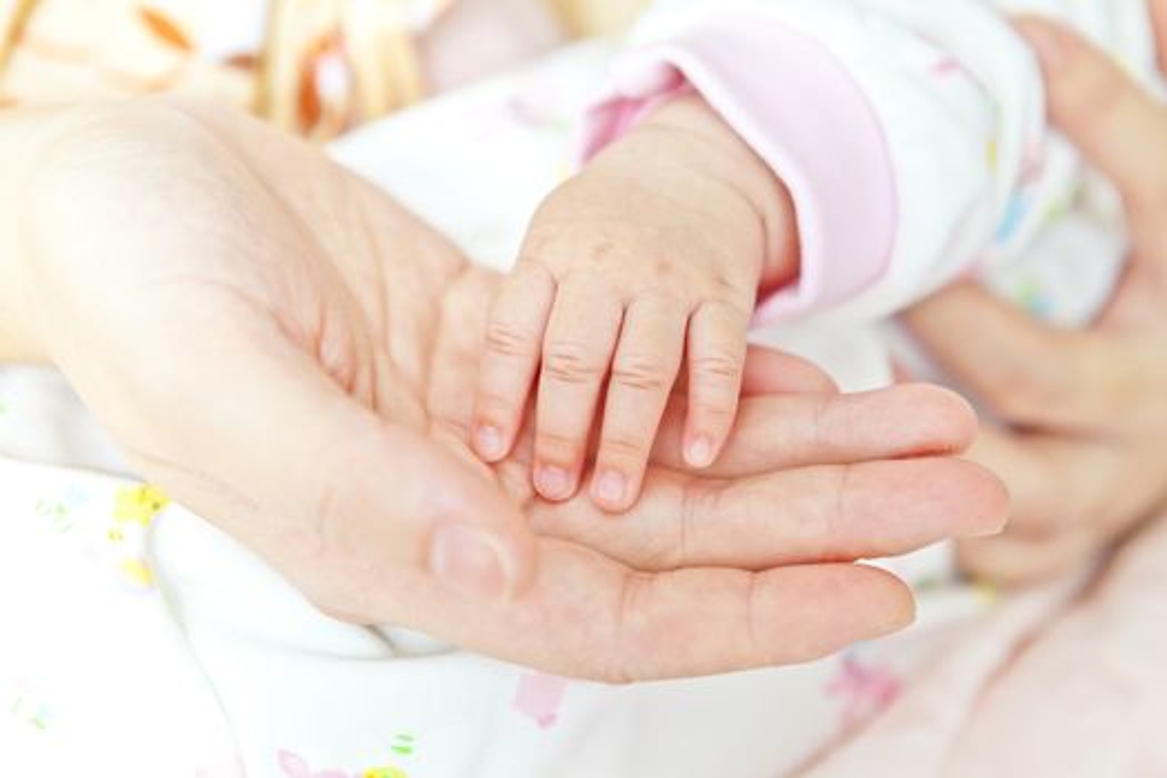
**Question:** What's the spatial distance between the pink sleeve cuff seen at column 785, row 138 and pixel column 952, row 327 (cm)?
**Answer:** approximately 5.9 cm

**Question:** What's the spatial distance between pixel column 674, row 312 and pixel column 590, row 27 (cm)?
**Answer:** approximately 18.5 cm

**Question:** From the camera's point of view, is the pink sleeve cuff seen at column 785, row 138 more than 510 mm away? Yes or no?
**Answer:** no

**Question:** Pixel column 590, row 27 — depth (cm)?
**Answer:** approximately 51.1 cm

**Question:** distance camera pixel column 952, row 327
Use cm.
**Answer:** approximately 41.9 cm

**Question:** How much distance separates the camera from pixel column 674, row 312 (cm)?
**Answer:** approximately 34.0 cm

